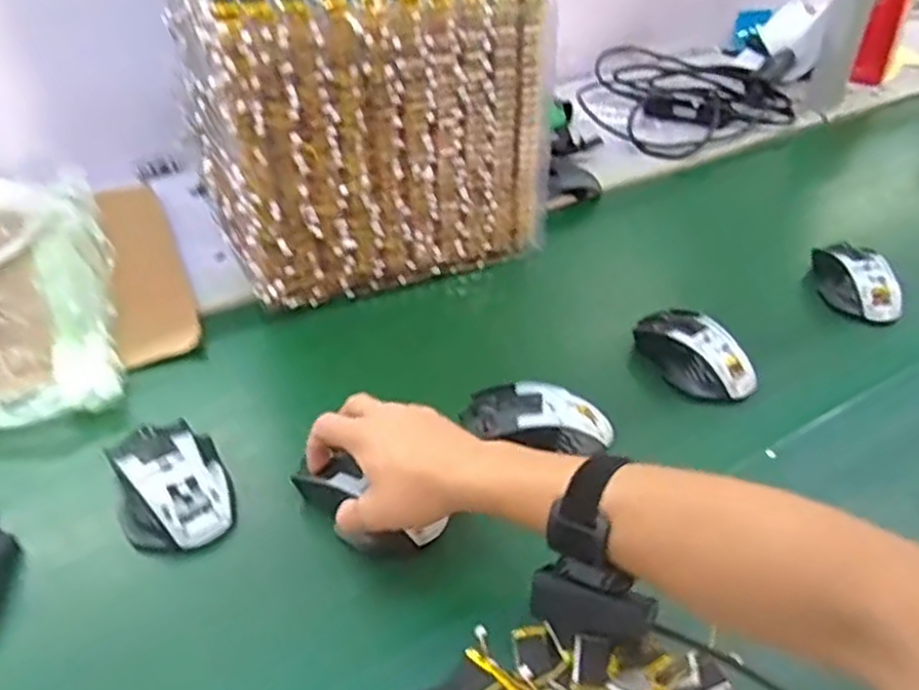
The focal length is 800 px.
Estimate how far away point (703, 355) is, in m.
0.68
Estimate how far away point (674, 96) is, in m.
1.13
